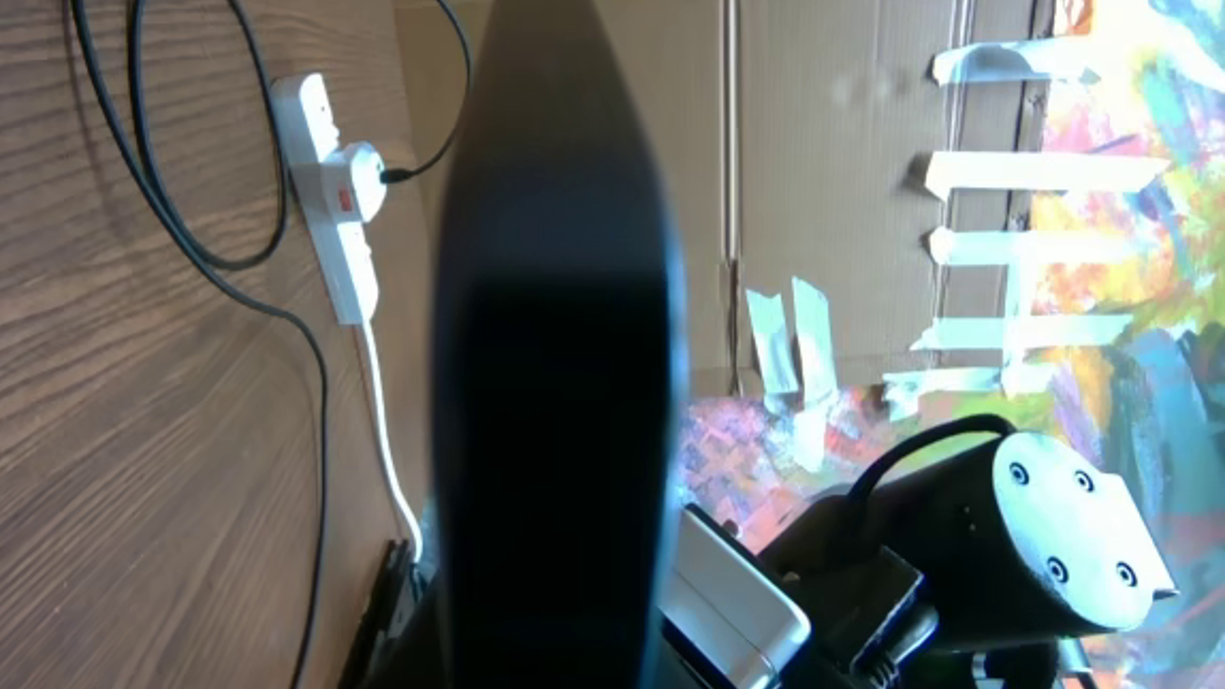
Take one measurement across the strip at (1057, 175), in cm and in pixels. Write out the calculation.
Physical size ~ 33.6 cm
Edge pixels: (927, 175), (1155, 175)
Apparent size = 1155 - 927 = 228 px
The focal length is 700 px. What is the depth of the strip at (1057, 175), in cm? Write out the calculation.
Depth = focal length * physical size / apparent size = 700 * 33.6 / 228 = 103.2 cm
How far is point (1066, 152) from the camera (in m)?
0.979
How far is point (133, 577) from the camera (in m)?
0.303
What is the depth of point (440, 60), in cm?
93.2
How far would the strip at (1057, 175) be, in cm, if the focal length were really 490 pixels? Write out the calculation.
Depth = focal length * physical size / apparent size = 490 * 33.6 / 228 = 72.2 cm
